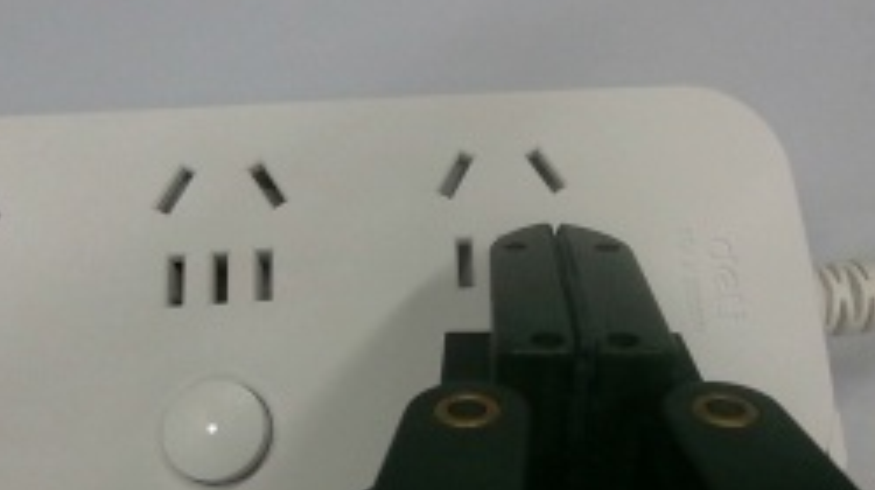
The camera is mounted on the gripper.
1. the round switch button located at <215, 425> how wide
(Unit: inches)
Something like 0.6 in.
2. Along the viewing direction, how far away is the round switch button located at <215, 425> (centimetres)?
10.5 cm from the camera.
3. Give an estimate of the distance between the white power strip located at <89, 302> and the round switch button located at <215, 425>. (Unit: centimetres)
Close to 2.7 cm.
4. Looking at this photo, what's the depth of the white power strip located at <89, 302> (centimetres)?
That's 11.0 cm.
